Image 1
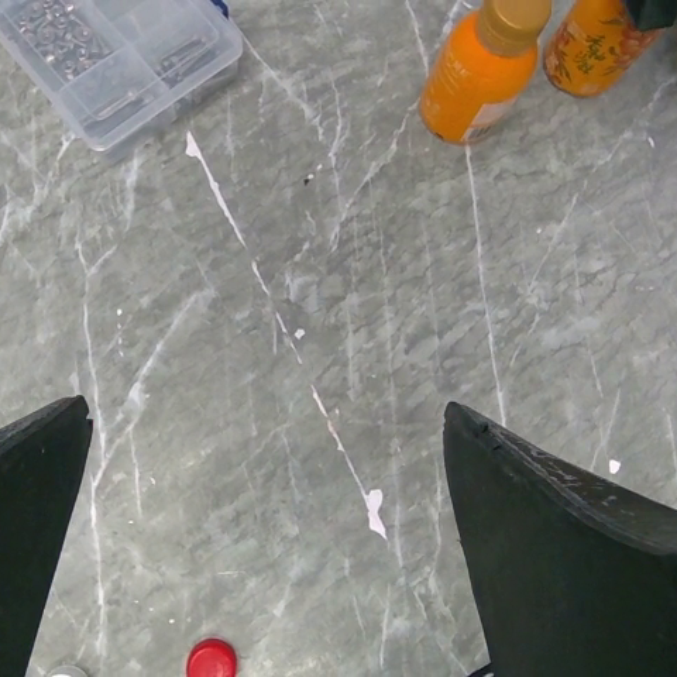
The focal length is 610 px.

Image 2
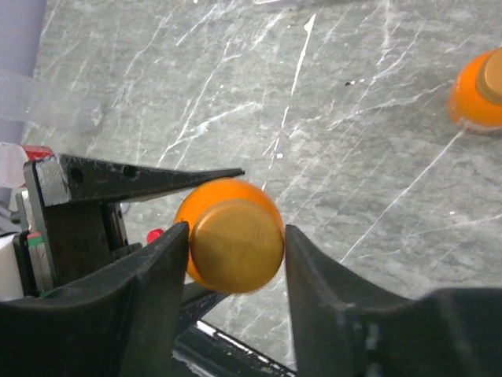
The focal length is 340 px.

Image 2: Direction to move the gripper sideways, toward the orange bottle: right.
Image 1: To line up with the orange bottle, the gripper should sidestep right.
